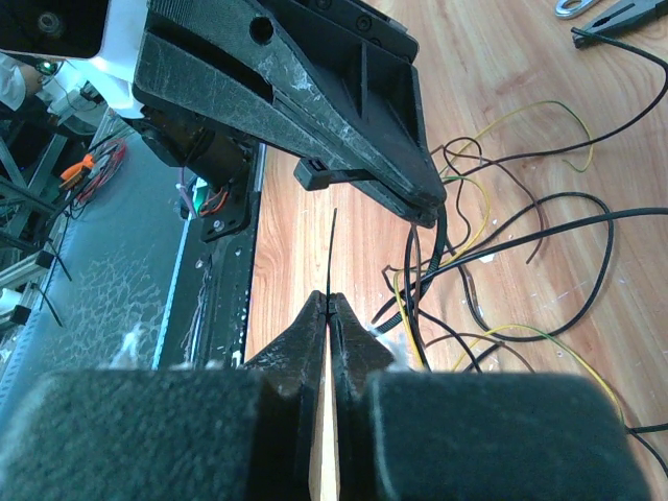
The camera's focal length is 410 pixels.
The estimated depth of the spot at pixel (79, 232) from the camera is 74 centimetres.
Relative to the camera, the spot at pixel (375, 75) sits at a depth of 16 centimetres.
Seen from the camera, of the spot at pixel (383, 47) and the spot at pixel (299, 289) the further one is the spot at pixel (299, 289).
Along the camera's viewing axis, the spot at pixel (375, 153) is 12 centimetres out.
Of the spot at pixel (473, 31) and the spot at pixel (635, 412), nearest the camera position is the spot at pixel (635, 412).
